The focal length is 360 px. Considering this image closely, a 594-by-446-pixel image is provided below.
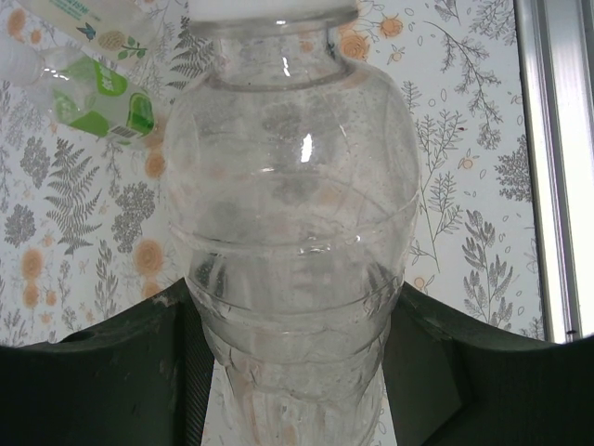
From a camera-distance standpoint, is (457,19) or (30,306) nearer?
(457,19)

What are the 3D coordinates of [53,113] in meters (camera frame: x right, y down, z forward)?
(-0.219, -0.100, 0.328)

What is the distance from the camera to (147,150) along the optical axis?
425mm

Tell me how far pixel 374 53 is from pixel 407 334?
31.0 centimetres

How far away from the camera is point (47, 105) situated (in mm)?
321

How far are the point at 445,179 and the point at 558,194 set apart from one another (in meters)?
0.082

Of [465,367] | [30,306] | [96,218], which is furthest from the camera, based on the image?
[30,306]

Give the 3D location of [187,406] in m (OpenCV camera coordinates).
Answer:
(-0.030, 0.052, 0.102)

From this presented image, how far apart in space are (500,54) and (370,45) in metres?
0.111

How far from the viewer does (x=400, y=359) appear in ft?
0.342

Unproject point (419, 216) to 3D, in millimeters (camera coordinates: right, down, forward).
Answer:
(109, -7, 313)

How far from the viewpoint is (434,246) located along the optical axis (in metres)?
0.307

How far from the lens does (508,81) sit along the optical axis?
29.7 centimetres

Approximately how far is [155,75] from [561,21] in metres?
0.404

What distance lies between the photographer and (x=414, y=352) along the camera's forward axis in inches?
3.62

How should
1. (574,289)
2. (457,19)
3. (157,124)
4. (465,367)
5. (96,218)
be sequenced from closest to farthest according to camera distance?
(465,367)
(574,289)
(457,19)
(157,124)
(96,218)

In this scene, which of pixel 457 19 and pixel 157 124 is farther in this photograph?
pixel 157 124

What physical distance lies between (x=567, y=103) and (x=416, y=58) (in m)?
0.125

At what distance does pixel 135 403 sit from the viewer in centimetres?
7.3

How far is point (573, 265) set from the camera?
0.892ft

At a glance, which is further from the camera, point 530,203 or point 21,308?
point 21,308

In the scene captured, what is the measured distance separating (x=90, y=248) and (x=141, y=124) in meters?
0.173

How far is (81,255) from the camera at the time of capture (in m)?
0.448
